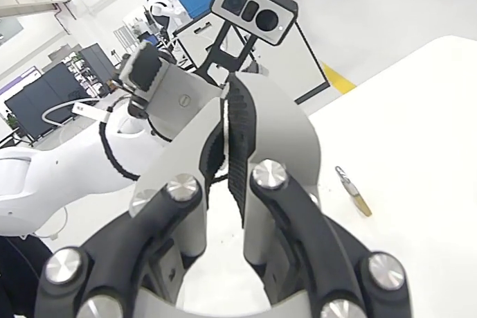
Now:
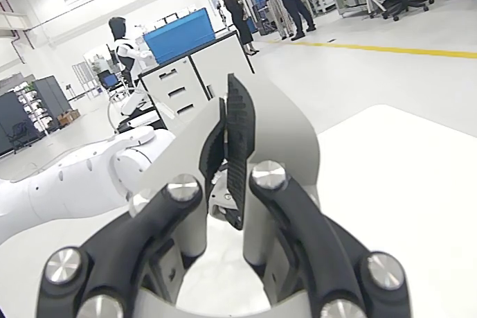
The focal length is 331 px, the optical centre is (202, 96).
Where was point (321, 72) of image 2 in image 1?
[369, 8]
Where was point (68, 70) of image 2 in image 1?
[111, 36]
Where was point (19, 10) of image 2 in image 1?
out of view
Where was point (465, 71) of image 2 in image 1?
out of view
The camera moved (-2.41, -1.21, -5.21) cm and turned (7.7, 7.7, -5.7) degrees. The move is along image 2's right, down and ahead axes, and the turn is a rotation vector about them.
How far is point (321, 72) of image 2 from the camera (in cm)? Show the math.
Match in image 1: (369, 8)
Lens distortion: small
Corrected for the turn = (369, 8) rotated by (-7.7, -7.7, 5.7) degrees = (319, 71)
Shift in x = 319 − 321 = -2 px, too small to triangulate
Depth ≈ 368.2 cm
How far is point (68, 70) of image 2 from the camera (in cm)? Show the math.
Match in image 1: (111, 36)
Lens distortion: small
Corrected for the turn = (111, 36) rotated by (-7.7, -7.7, 5.7) degrees = (68, 68)
Shift in y = 68 − 70 = -2 px, too small to triangulate
Depth ≈ 625.7 cm
